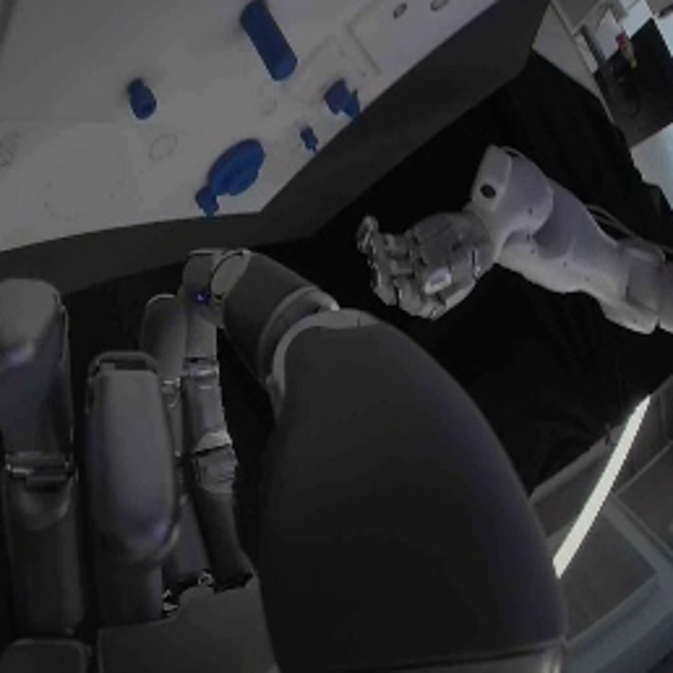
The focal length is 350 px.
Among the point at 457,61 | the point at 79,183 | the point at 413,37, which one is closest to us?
the point at 79,183

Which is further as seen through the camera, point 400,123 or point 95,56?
point 400,123

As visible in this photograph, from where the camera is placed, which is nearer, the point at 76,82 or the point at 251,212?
the point at 76,82

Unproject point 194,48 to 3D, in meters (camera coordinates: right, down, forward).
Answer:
(-0.070, -0.126, 0.157)

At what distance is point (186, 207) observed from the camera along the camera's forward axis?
32.7 cm

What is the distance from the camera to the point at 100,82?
0.13m

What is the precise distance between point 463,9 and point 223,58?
0.882 ft

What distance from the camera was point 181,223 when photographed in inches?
14.12

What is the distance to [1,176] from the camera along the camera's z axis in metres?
0.13

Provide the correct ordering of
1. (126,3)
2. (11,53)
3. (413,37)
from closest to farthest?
(11,53)
(126,3)
(413,37)

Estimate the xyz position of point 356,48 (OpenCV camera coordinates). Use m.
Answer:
(0.023, -0.197, 0.269)

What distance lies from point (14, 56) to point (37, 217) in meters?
0.12

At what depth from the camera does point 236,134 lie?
276mm

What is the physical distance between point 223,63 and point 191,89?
23 millimetres

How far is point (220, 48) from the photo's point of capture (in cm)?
17.1

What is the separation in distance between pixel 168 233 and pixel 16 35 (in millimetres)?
291

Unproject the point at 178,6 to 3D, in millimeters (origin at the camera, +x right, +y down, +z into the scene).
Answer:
(-66, -125, 127)

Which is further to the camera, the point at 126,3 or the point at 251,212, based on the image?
the point at 251,212

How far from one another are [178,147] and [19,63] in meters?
0.15

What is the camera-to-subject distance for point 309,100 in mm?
303

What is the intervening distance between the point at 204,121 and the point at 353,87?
0.17 meters

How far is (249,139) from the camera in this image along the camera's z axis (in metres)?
0.30

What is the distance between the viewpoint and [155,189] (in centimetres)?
25.9
